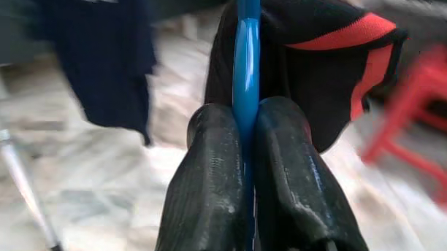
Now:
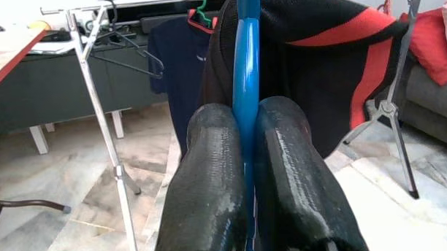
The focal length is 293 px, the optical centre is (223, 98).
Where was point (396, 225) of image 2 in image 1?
hidden
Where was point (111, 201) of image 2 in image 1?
[2, 171]
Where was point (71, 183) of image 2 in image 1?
out of view
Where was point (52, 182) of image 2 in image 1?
out of view
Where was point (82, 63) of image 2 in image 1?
out of view
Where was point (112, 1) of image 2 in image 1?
out of view
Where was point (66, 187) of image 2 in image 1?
out of view
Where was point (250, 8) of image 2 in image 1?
on the gripper
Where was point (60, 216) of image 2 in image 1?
out of view
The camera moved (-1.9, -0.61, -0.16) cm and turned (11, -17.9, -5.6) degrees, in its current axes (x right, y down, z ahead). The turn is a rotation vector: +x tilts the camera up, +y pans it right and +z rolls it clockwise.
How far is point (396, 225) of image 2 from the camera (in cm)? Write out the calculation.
Match in image 1: hidden, so can't triangulate
Depth by eye ≈ 102.6 cm
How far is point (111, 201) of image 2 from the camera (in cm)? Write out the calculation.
Match in image 1: (2, 171)
Lens distortion: small
With the camera's turn undone = (2, 171) rotated by (-11, 17.9, 5.6) degrees = (106, 201)
Parallax in x = 106 - 111 = -5 px, too small to triangulate
Depth by eye ≈ 115.9 cm
